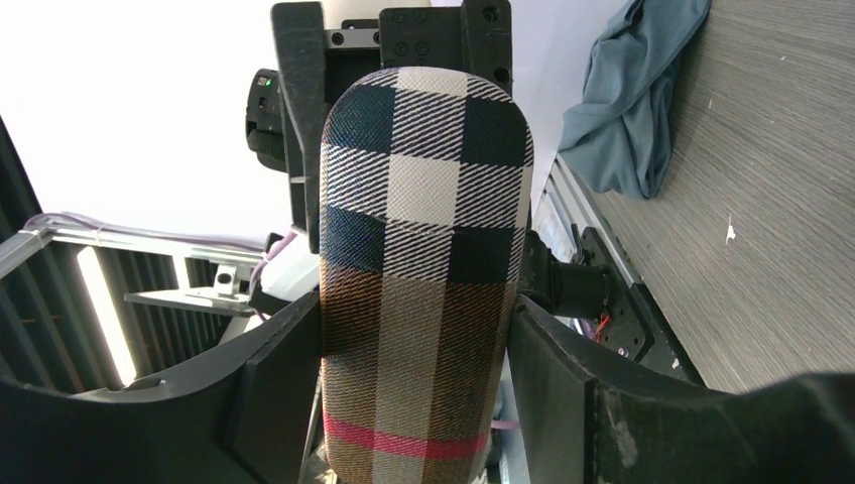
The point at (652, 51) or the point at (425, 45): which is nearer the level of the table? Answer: The point at (652, 51) is lower.
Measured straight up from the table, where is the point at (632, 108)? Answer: Its height is 51 mm.
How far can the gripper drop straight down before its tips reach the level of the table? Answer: The tips are 247 mm up.
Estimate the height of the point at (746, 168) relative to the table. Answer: It's 0 mm up.
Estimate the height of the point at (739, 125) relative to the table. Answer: It's 0 mm up.
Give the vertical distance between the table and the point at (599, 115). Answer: Its height is 79 mm.
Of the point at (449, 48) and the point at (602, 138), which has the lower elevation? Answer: The point at (602, 138) is lower.
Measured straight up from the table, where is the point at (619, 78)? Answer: Its height is 71 mm.
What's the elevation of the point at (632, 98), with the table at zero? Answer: Its height is 58 mm.
